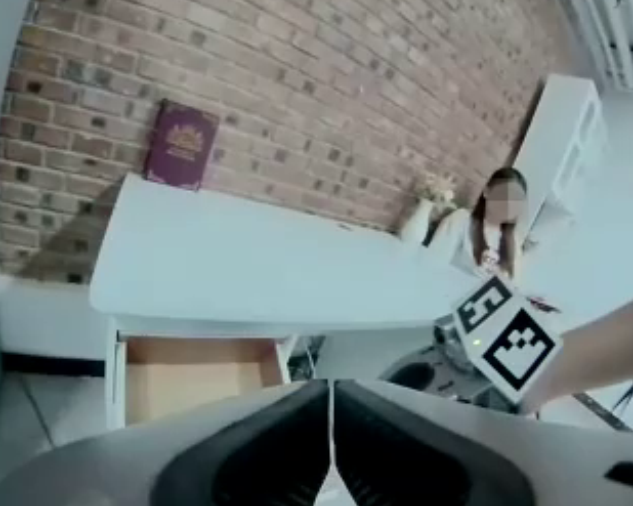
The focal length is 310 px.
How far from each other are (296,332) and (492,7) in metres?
1.455

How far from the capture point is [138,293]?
355 millimetres

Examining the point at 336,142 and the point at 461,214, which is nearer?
the point at 336,142

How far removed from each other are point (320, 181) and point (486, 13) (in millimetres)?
1009

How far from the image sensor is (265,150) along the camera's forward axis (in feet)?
2.859

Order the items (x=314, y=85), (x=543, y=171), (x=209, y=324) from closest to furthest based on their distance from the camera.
(x=209, y=324) → (x=314, y=85) → (x=543, y=171)

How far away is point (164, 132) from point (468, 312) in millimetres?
751

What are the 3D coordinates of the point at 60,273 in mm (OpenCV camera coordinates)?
(-727, 68, 737)

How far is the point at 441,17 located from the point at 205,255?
1130 millimetres

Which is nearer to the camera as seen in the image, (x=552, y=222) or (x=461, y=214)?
(x=461, y=214)

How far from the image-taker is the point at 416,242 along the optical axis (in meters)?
1.223

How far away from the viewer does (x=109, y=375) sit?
40.3 cm

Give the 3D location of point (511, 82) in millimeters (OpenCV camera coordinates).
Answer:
(941, -812, 1208)

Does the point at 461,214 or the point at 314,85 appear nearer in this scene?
the point at 314,85

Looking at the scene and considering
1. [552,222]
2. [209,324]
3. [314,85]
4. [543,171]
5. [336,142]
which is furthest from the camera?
[552,222]

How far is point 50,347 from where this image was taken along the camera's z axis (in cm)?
76.9

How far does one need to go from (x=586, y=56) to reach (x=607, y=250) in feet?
4.518

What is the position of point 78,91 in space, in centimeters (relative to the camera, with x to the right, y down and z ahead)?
(-56.5, -37.3, 56.8)

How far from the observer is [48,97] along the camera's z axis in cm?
53.7

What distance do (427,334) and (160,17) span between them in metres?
1.076

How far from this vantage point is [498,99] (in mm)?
1214

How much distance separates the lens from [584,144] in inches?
51.11

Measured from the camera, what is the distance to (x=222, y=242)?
1.941 feet
